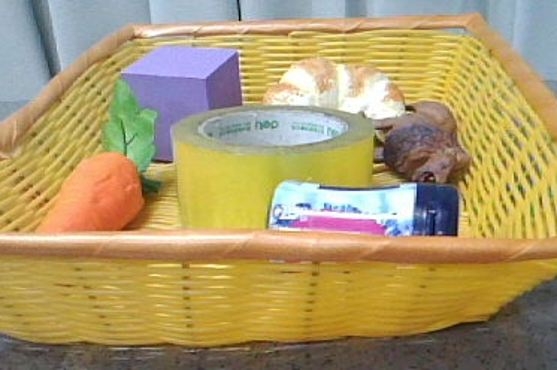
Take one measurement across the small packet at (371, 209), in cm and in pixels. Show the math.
True span ≈ 7.7 cm
Edge pixels: (271, 207), (459, 211)
Apparent span = √((459 - 271)² + (211 - 207)²) = 188 px
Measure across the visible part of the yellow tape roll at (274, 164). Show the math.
True span ≈ 10.2 cm
Edge pixels: (175, 165), (372, 165)
Apparent span = 372 - 175 = 197 px
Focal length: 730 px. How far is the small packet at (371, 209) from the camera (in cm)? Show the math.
Distance = focal length · true span / apparent span = 730 · 7.7 / 188 = 29.9 cm
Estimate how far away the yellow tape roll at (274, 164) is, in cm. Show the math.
Distance = focal length · true span / apparent span = 730 · 10.2 / 197 = 37.8 cm
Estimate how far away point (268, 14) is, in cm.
71.7
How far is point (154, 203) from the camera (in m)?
0.44
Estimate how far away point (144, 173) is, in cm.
48.4
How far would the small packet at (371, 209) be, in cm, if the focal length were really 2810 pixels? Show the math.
Distance = focal length · true span / apparent span = 2810 · 7.7 / 188 = 115.1 cm
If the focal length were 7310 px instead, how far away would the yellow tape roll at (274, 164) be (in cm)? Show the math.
Distance = focal length · true span / apparent span = 7310 · 10.2 / 197 = 378.5 cm
